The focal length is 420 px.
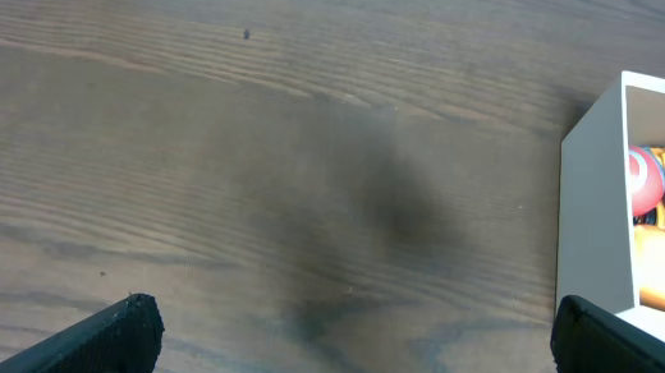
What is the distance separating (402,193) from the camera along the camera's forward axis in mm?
368

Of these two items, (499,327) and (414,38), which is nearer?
(499,327)

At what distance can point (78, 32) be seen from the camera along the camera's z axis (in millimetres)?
460

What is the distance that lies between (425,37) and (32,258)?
0.427 meters

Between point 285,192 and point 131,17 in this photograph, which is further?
point 131,17

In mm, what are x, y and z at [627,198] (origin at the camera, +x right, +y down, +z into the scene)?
(189, 8, 257)

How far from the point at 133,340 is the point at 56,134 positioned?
38.4 cm

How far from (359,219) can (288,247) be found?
0.212ft

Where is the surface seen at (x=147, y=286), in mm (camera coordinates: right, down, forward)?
(-144, 78, 333)

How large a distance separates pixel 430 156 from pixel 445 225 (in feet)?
0.227

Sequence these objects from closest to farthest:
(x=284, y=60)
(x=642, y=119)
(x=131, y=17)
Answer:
(x=642, y=119), (x=284, y=60), (x=131, y=17)

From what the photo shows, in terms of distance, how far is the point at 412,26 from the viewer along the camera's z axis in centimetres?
46.4

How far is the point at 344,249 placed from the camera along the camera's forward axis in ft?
1.133

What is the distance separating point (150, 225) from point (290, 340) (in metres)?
0.153

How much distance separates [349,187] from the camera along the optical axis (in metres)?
0.371

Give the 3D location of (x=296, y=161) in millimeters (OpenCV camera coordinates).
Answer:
(-33, -23, 383)

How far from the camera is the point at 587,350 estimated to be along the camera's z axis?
0.260 ft

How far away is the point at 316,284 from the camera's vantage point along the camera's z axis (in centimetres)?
33.3

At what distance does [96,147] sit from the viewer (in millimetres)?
391

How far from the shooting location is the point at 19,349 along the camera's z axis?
0.313m

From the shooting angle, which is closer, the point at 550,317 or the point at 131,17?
the point at 550,317

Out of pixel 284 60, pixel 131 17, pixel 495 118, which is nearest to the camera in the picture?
pixel 495 118

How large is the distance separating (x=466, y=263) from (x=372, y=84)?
20.1 cm
